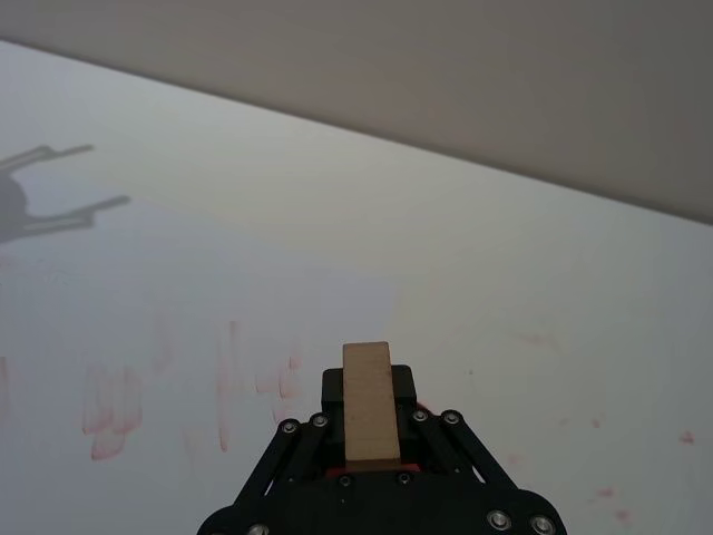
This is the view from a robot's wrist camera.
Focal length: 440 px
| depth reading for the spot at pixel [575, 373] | 235 millimetres |
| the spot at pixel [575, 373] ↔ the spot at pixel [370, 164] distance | 222 millimetres |
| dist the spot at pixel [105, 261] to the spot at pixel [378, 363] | 196 millimetres |
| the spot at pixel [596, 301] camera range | 277 millimetres |
